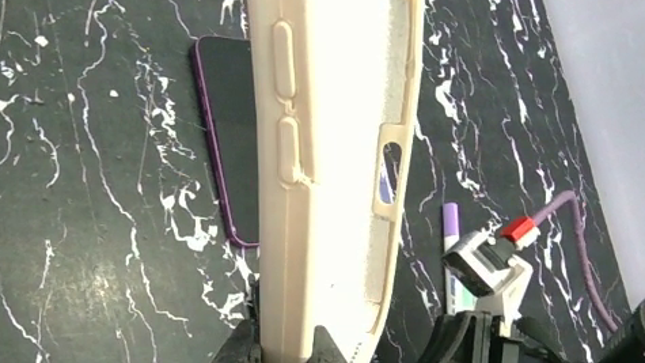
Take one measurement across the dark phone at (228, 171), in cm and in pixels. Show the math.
True span ≈ 14.7 cm
Opposite edges: (218, 37), (235, 247)
Span in the image = √((235 - 218)² + (247 - 37)²) = 211 px
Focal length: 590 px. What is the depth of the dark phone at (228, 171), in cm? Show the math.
Depth = focal length · true span / span in the image = 590 · 14.7 / 211 = 41.1 cm
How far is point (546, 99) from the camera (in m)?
0.66
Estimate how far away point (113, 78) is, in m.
0.36
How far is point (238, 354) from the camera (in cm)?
11.6
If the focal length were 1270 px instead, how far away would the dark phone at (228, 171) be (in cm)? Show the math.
Depth = focal length · true span / span in the image = 1270 · 14.7 / 211 = 88.5 cm
